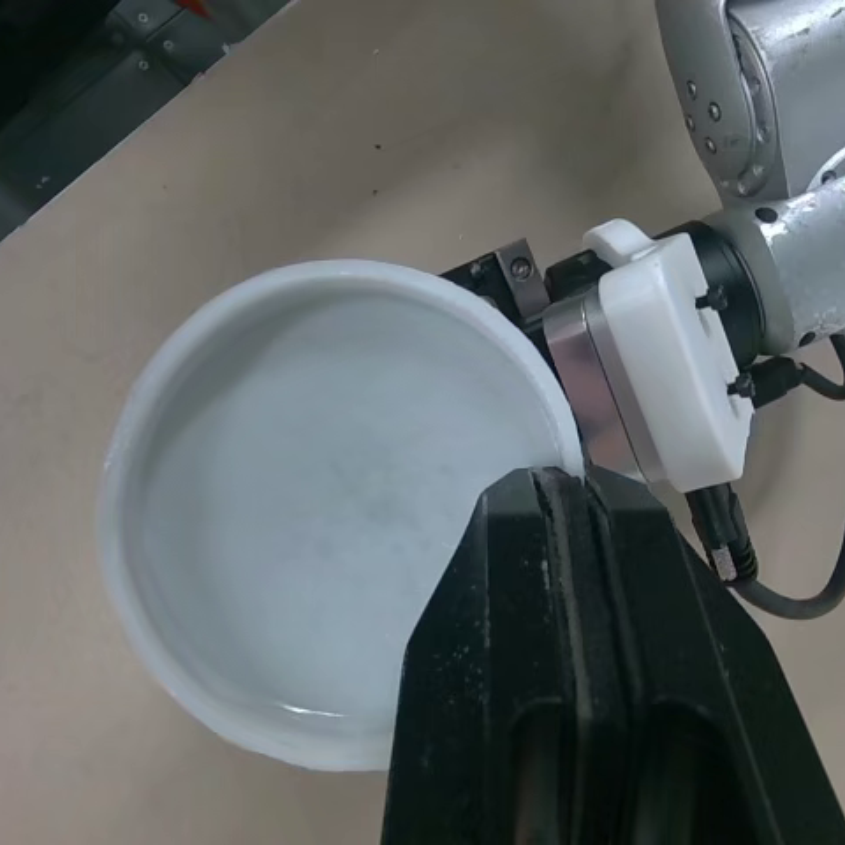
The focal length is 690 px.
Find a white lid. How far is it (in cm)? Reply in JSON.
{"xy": [312, 439], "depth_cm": 10.6}
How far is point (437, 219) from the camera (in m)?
0.24
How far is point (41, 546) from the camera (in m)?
0.20
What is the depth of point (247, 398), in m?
0.10
